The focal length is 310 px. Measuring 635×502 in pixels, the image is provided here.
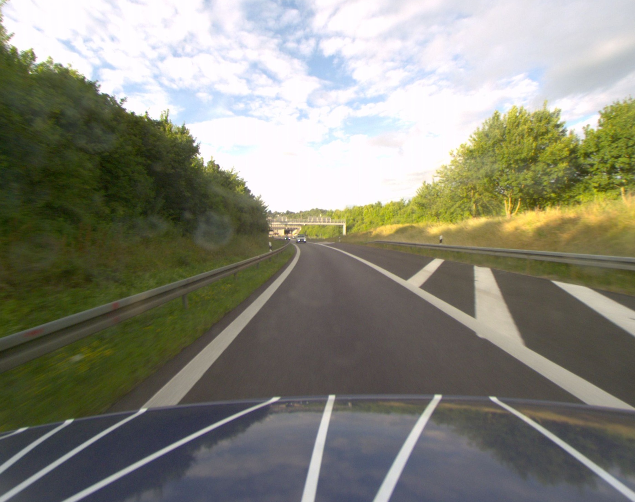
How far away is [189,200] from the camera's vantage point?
62.9 ft

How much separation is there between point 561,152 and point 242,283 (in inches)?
880

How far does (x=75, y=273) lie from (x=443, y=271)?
11.7 meters

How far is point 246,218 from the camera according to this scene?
108 feet

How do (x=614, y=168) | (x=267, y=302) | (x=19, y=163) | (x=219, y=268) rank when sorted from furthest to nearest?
(x=614, y=168) → (x=219, y=268) → (x=19, y=163) → (x=267, y=302)

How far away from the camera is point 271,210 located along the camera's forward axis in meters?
52.5

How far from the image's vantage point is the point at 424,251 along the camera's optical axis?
21.0 meters

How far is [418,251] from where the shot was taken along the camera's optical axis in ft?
68.0

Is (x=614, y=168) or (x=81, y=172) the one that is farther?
(x=614, y=168)

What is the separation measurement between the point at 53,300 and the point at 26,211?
3826 millimetres

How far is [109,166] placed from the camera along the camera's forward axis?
1249 centimetres

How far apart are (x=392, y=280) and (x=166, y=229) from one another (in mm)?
11347

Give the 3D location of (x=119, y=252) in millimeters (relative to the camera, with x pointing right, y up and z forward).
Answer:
(-6498, -18, 10741)

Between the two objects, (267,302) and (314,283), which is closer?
(267,302)

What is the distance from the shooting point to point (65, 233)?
31.0 ft

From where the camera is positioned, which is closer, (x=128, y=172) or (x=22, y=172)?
(x=22, y=172)

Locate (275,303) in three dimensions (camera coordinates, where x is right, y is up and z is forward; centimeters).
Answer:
(-102, -132, 810)

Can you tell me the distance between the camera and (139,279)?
9854 mm

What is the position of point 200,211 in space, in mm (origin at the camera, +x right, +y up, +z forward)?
(-6872, 2362, 18981)

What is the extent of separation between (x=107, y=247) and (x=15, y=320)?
4875mm

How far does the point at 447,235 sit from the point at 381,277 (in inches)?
696

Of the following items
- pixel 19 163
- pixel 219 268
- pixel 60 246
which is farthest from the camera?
pixel 219 268

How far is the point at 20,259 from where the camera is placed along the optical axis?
745 centimetres
